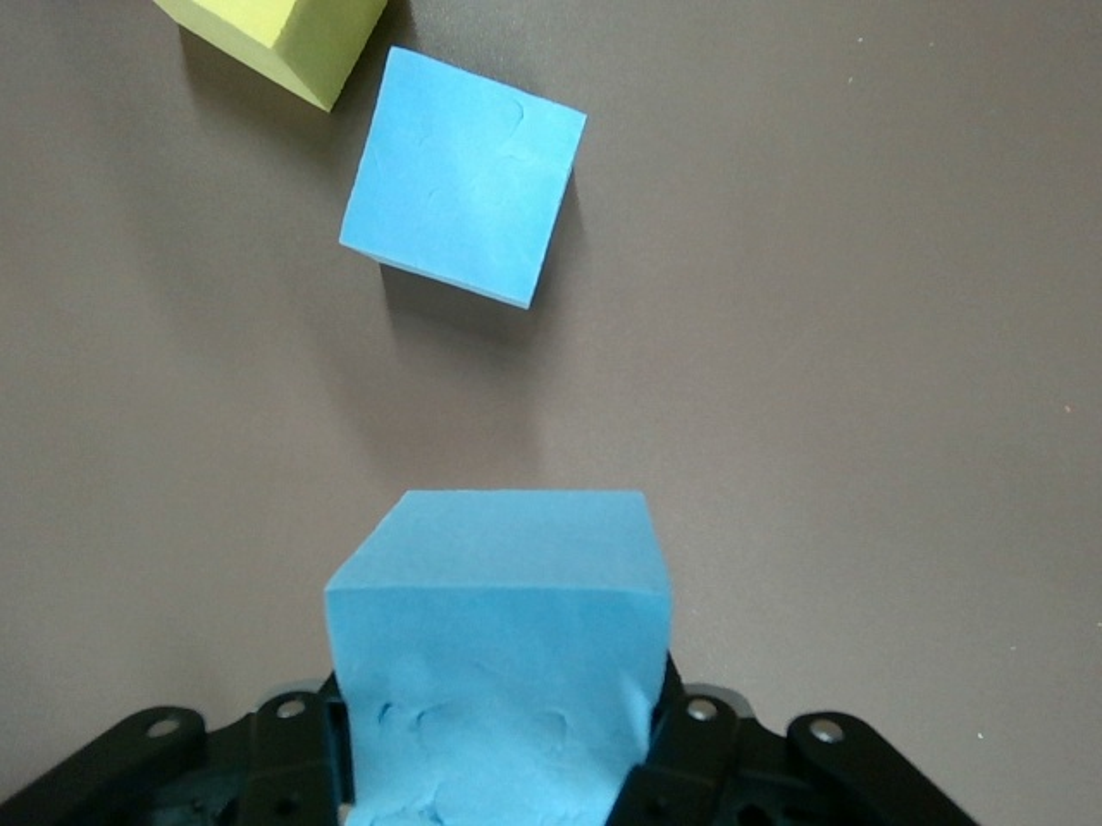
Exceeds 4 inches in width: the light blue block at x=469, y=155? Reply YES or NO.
NO
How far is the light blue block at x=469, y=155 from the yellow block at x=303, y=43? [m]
~0.064 metres
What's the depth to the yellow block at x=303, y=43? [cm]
~20.5 centimetres
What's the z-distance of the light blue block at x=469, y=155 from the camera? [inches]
~7.8 inches
